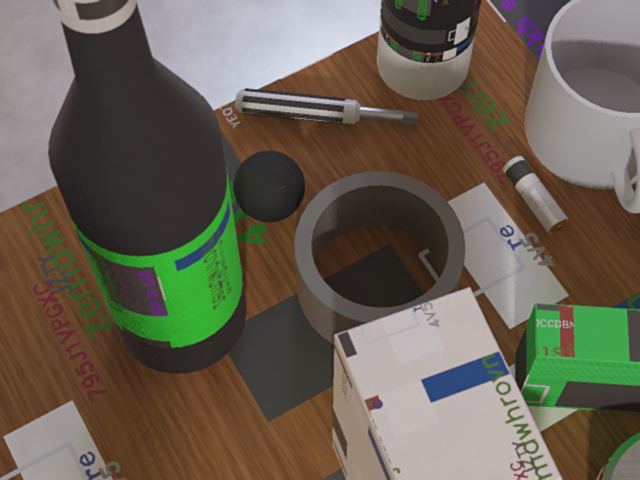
Operator: At what distance from the camera does the ball at (269,186) appear? Roughly is fine. Reply in plain English.
Robot: The estimated depth of the ball at (269,186) from the camera is 26 inches.
Operator: Depth reading at the roll of tape at (373,208)? Roughly is fine. Reply in plain English.
Robot: The image puts the roll of tape at (373,208) at a depth of 27 inches.
Operator: How long is the screwdriver at (315,108) in reality? Roughly is fine. Reply in plain English.
Robot: The maximum extent of the screwdriver at (315,108) is roughly 5 inches.
